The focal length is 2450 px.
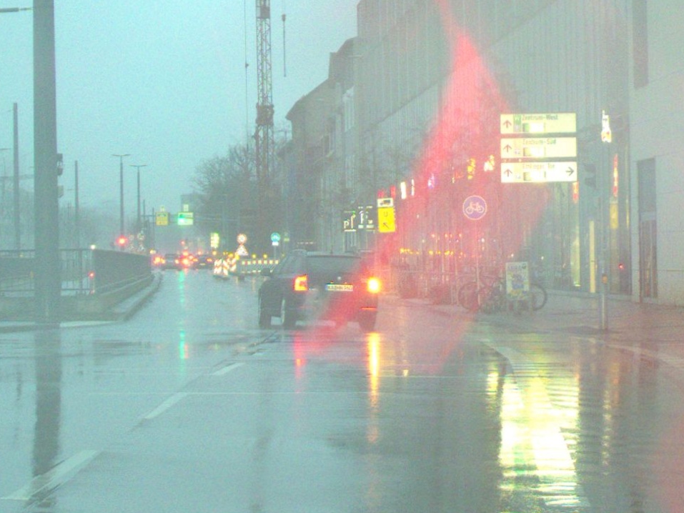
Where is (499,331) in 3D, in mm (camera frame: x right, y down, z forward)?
(3657, 1732, 56977)

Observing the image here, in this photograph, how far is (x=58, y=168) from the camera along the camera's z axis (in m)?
45.6

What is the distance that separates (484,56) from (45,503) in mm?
43757

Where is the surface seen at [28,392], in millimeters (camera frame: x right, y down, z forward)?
(-4258, 1832, 33179)

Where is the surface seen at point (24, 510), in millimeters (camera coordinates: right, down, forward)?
(-1715, 1361, 13204)

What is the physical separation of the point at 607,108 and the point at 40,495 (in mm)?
43419

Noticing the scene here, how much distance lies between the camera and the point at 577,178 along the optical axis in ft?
186

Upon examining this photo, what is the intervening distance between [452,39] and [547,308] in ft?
21.6

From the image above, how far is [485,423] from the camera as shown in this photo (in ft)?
187

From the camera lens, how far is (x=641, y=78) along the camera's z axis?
2222 inches

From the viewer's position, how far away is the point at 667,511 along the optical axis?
185 feet

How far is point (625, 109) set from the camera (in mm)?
56778

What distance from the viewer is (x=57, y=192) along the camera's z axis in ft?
150

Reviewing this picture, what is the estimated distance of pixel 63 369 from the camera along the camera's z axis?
109ft

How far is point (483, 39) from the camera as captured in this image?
5683cm

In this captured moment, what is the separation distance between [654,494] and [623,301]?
14.7 ft
